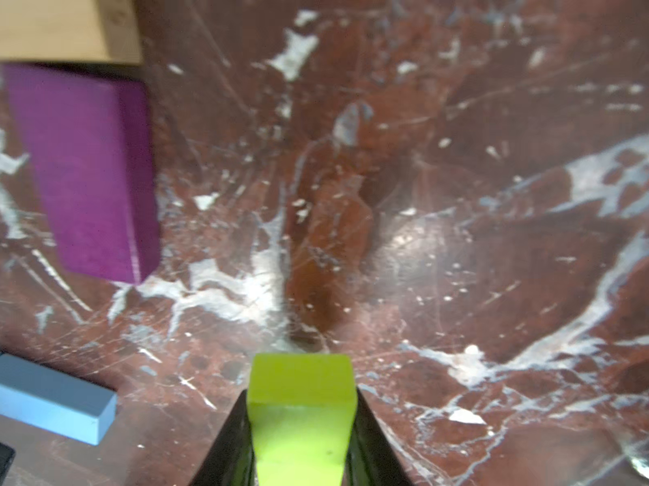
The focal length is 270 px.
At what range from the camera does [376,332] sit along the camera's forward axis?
0.115m

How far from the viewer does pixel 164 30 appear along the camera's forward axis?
69mm

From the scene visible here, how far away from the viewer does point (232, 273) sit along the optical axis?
0.341 feet

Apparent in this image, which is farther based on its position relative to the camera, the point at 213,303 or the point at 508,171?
the point at 213,303

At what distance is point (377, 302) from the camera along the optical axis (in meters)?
0.108

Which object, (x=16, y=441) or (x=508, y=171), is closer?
(x=508, y=171)

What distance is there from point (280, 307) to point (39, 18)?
0.102 meters

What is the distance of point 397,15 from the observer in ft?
0.224

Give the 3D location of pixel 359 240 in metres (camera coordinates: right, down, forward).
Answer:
(0.011, -0.001, 0.096)

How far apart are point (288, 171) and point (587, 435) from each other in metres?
0.180

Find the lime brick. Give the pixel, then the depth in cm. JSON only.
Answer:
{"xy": [300, 420], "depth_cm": 7.4}

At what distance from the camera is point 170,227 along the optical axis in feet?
0.313

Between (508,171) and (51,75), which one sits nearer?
(51,75)

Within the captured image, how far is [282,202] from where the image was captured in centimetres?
9.0

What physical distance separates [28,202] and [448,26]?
0.480 ft

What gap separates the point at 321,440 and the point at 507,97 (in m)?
0.102

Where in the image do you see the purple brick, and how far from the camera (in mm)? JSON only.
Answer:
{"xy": [87, 169], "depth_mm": 72}

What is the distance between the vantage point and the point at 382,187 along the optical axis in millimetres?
87

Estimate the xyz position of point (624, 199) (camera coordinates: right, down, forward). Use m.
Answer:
(0.087, -0.012, 0.088)
